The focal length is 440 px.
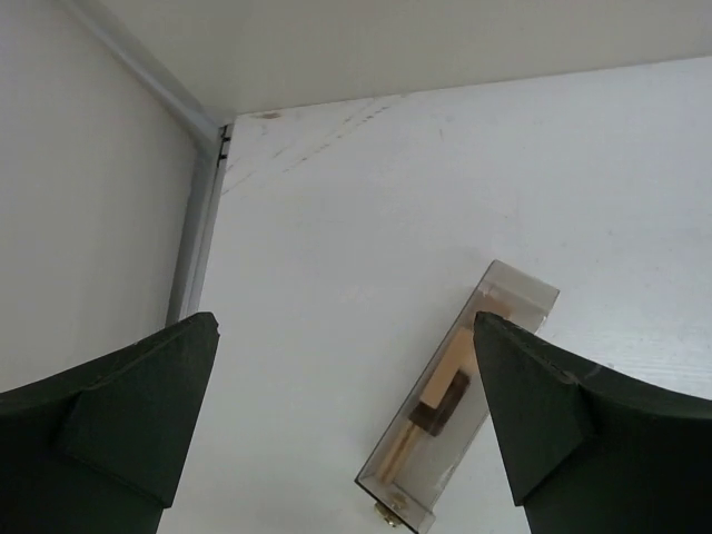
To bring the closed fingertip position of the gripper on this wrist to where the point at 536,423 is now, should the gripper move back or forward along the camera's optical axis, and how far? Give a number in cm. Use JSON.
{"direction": "back", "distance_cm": 5.1}

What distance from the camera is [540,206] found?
454mm

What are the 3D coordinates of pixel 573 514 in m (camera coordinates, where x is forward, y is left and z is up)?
(0.083, -0.041, -0.046)

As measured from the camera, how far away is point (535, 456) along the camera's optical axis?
9.9 centimetres

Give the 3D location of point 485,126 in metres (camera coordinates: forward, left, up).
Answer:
(0.500, -0.146, 0.169)

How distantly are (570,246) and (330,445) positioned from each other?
0.313 meters

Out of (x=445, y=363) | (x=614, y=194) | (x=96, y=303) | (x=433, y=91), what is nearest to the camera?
(x=445, y=363)

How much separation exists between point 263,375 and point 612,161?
436 millimetres

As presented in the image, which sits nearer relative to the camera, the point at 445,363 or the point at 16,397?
the point at 16,397

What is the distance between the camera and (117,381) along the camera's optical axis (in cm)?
9.1

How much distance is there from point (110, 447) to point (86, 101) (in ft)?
1.723

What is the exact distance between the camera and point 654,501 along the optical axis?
0.062m

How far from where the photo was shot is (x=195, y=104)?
0.608 metres

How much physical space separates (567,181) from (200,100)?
47.6 cm

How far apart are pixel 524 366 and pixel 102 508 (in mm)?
96

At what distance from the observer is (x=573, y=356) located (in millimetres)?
100

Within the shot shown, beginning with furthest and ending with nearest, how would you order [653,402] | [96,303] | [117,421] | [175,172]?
[175,172], [96,303], [117,421], [653,402]

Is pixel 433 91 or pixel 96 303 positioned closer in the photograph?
pixel 96 303

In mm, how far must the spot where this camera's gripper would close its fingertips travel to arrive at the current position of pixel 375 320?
320

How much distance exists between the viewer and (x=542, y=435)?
9.5 cm

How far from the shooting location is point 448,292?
0.454 meters

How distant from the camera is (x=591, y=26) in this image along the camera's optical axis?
1.390 feet

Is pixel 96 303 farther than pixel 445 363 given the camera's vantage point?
Yes

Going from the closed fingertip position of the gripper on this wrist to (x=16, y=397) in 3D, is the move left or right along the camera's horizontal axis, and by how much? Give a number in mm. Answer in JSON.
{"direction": "left", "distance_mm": 57}

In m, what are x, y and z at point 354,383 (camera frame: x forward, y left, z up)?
(0.453, 0.005, -0.114)

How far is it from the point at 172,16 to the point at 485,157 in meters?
0.368

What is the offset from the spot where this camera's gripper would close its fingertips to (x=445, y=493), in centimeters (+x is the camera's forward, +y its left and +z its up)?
(24.8, -8.5, -18.6)
